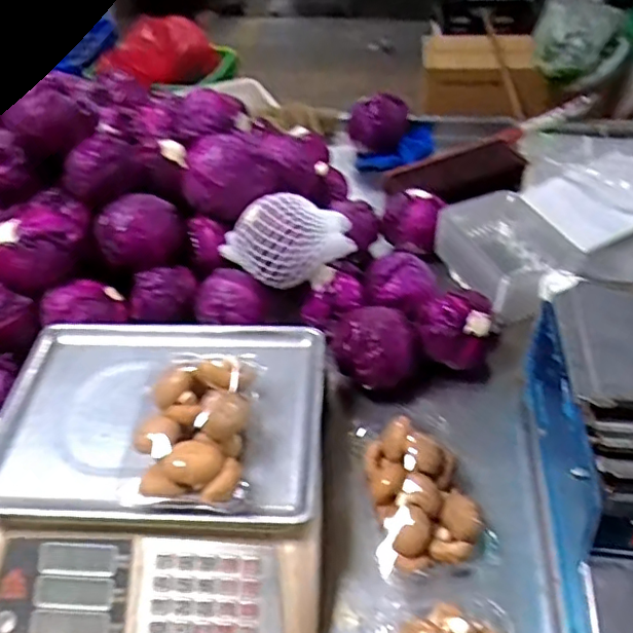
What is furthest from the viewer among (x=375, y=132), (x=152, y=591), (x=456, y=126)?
(x=456, y=126)

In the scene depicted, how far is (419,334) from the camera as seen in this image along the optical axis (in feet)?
2.642

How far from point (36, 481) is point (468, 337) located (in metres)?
0.539

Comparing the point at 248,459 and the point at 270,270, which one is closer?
the point at 248,459

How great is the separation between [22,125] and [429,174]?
771mm

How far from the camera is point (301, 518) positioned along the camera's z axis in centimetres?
56.3

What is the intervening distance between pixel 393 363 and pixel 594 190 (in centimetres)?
97.5

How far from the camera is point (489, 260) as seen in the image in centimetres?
87.4

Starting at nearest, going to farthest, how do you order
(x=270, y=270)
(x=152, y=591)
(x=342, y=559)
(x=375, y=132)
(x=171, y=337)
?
1. (x=152, y=591)
2. (x=342, y=559)
3. (x=171, y=337)
4. (x=270, y=270)
5. (x=375, y=132)

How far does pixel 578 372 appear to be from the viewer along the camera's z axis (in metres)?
0.615

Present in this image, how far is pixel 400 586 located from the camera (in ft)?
2.061

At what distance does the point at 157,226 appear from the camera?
32.92 inches

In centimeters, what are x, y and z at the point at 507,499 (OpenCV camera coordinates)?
(22.5, 21.7, 70.7)

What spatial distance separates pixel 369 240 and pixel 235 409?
0.550m

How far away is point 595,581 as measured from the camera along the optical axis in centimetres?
52.0

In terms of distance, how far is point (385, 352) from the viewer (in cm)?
76.2

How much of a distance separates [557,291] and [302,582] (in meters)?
0.435

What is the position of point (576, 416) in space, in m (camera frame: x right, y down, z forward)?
(0.253, 0.097, 0.580)

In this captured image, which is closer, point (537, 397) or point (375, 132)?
point (537, 397)

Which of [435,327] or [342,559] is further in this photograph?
[435,327]

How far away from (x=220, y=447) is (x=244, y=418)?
0.040 meters

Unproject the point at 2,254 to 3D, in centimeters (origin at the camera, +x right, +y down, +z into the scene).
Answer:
(-42.0, -8.3, 79.9)

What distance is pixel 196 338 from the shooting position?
0.752 meters
